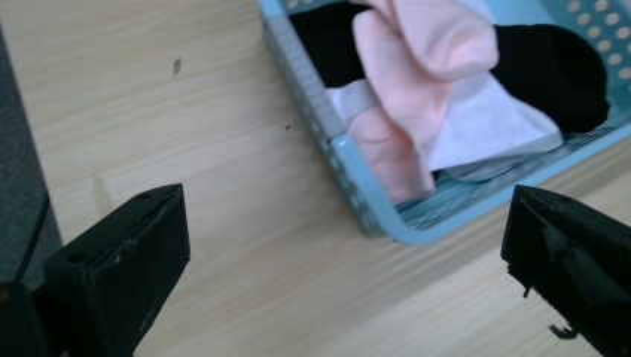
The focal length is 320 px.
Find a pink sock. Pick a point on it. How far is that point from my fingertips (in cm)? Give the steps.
Where the fingertips would meet: pixel (344, 197), depth ~ 11.2 cm
Pink sock: pixel (384, 143), depth ~ 22.5 cm
Forward = object depth - fingertip depth = 22.5 - 11.2 = 11.3 cm
Right of the fingertips ~ 3.9 cm
Down from the fingertips ~ -3.1 cm
Distance = sqrt(forward**2 + right**2 + down**2) = sqrt(11.3**2 + 3.9**2 + (-3.1)**2) = 12.3 cm
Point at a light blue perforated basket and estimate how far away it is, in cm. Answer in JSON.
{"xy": [610, 26], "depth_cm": 27.2}
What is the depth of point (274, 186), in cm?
23.9
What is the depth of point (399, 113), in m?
0.220
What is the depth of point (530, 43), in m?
0.245
